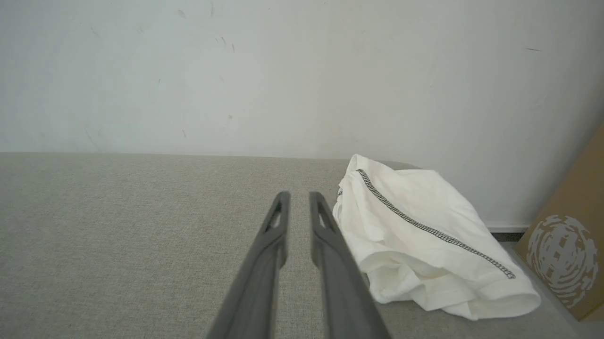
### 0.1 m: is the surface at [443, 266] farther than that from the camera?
yes

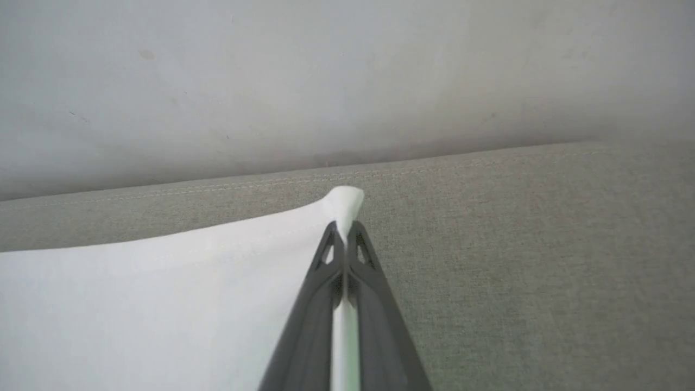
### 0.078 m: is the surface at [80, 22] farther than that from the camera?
yes

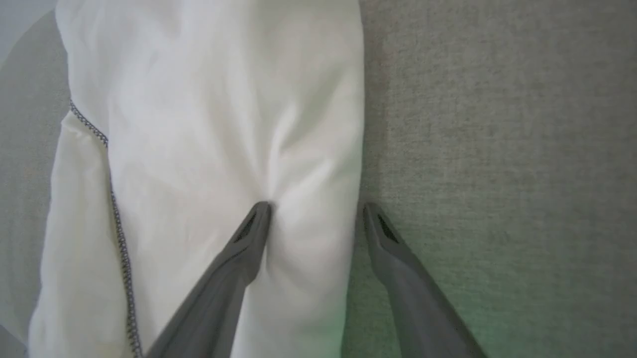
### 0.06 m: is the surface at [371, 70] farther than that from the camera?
yes

